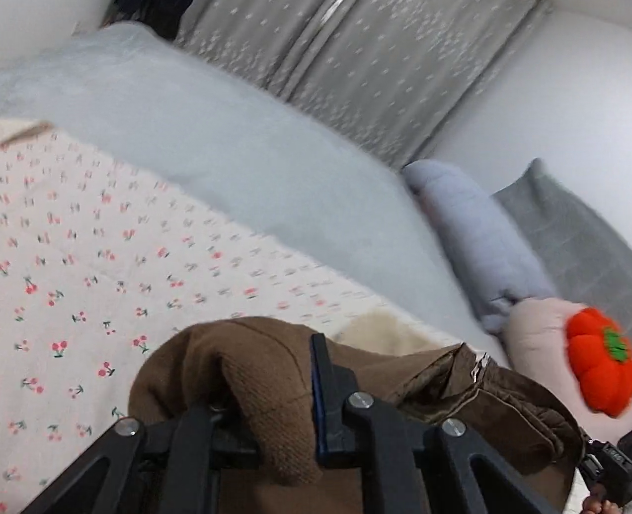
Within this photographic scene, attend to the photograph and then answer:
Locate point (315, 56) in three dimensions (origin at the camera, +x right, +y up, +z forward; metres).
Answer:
(0.024, 1.327, 1.729)

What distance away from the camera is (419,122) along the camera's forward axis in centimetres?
213.7

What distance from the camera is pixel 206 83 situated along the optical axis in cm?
74.0

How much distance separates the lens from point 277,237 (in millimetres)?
432

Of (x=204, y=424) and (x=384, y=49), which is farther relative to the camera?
(x=384, y=49)

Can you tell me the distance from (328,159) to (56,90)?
0.718m

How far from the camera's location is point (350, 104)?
2013 millimetres

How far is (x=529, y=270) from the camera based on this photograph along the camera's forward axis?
29.94 inches

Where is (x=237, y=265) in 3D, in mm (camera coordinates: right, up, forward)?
(-89, -10, 341)

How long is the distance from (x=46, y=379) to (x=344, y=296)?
0.367 meters

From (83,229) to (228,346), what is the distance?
24.8cm

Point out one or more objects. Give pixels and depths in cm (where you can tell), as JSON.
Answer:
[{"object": "cherry-print sheet", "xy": [29, 260], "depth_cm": 17.4}, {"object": "cream fleece collar", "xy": [376, 335]}, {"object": "grey curtains", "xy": [352, 27], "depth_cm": 158.6}, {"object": "brown knitted coat", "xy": [252, 375], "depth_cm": 8.1}, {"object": "grey-blue bedspread", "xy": [227, 151], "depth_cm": 52.5}]

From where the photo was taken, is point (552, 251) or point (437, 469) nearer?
point (437, 469)

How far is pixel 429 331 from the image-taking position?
0.536 metres

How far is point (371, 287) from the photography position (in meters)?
0.510

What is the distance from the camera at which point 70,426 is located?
130 mm

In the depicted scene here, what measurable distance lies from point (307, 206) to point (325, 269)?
161mm

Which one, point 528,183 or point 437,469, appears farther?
point 528,183
